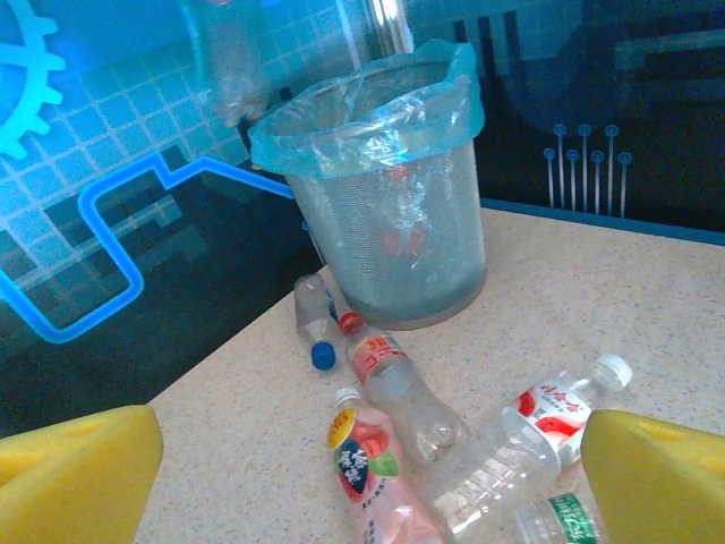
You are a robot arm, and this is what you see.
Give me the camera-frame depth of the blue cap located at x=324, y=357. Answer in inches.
That's 21.6 inches.
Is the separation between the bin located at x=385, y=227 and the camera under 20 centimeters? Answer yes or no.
no
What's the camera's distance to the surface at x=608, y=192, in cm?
65.8 centimeters.
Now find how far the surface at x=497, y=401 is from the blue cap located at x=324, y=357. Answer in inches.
Looks like 8.3 inches.
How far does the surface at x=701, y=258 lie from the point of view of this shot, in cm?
53.7 centimeters.
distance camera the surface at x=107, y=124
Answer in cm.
Close to 52.0 centimeters.
